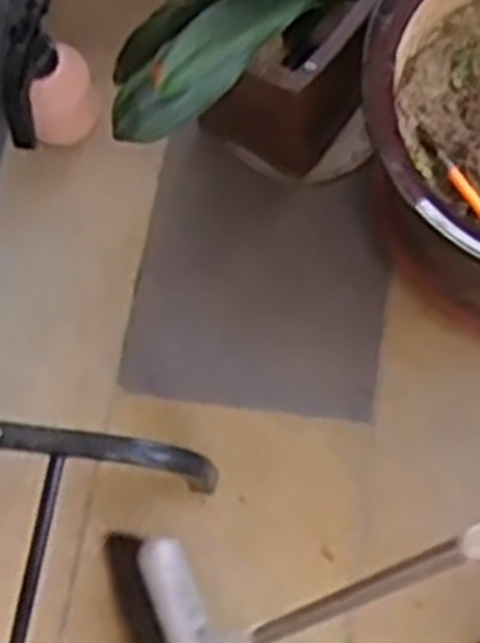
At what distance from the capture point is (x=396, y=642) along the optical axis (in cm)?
118.1

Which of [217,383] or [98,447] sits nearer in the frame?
[98,447]

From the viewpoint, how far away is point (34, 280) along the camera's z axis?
1.269 m

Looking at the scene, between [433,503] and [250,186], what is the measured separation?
417 mm

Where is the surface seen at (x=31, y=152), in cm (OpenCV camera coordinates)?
(-24.1, -19.7, 128.9)

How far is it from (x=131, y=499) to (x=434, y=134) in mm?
501

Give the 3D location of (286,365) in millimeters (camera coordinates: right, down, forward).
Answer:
(53, 48, 1255)

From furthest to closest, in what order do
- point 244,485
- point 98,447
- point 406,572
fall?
point 244,485 > point 98,447 > point 406,572

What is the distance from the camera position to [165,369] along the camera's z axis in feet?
4.116

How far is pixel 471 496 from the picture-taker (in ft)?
4.023

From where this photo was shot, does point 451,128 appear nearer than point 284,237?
Yes

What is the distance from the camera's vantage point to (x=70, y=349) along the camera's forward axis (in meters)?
1.262

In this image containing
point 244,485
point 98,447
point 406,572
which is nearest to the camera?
point 406,572

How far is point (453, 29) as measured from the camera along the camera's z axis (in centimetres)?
113.9

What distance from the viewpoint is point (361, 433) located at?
1.240m

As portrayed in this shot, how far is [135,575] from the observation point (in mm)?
1160

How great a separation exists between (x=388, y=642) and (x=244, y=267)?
43.2 centimetres

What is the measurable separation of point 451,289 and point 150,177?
14.60 inches

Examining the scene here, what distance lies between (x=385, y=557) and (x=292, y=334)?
0.261 metres

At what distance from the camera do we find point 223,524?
47.88 inches

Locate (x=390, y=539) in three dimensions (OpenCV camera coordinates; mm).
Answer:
(163, 233, 1214)

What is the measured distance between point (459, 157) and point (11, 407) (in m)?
0.562

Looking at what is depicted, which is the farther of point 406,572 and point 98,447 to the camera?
point 98,447
